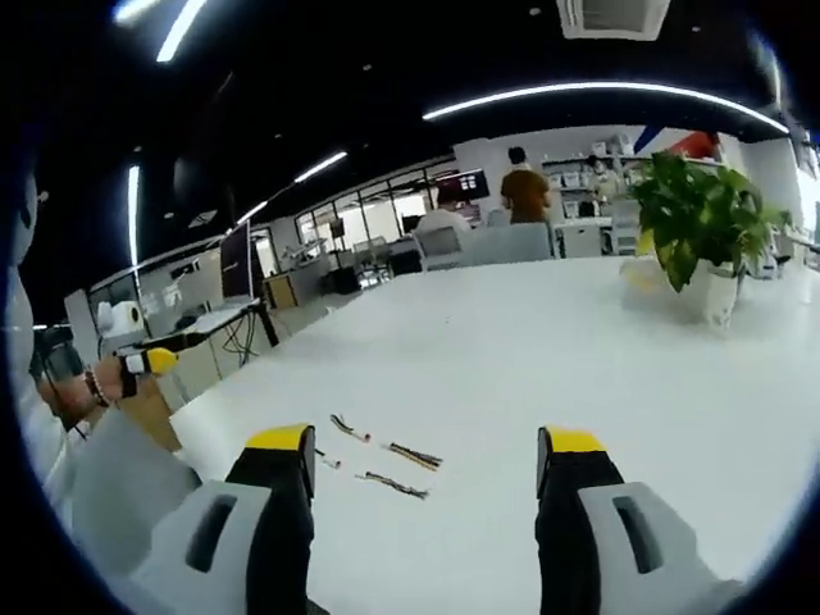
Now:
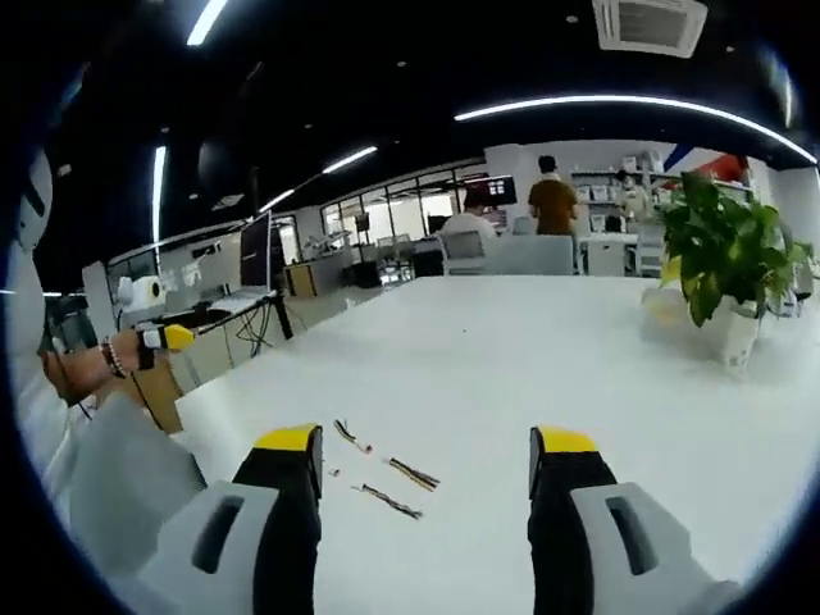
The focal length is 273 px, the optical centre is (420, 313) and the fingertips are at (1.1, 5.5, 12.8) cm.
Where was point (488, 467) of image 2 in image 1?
[488, 443]
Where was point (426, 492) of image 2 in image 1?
[429, 472]
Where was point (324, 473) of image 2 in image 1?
[319, 469]
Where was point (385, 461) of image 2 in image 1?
[384, 447]
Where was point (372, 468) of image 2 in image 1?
[372, 455]
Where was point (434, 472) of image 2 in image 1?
[435, 452]
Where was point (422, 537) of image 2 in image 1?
[427, 517]
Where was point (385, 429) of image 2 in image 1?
[381, 418]
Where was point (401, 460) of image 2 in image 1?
[401, 444]
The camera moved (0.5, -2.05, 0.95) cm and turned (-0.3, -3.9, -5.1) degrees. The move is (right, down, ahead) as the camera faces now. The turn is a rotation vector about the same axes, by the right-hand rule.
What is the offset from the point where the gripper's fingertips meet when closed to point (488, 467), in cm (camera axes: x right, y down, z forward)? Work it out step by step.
Match in image 1: (488, 443)
Lens distortion: too large to triangulate
Estimated depth ≈ 26.2 cm
Right of the camera ≈ 7.6 cm
Down from the camera ≈ 17.2 cm
Offset = (right, down, depth) − fingertips = (7.6, 17.2, 26.2) − (1.1, 5.5, 12.8) = (6.5, 11.7, 13.4) cm
If I closed now, would that point be between the fingertips? no
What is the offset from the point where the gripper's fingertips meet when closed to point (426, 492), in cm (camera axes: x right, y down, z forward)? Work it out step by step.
Match in image 1: (429, 472)
Lens distortion: too large to triangulate
Estimated depth ≈ 24.2 cm
Right of the camera ≈ 0.6 cm
Down from the camera ≈ 18.9 cm
Offset = (right, down, depth) − fingertips = (0.6, 18.9, 24.2) − (1.1, 5.5, 12.8) = (-0.5, 13.4, 11.4) cm
If I closed now, would that point be between the fingertips? no
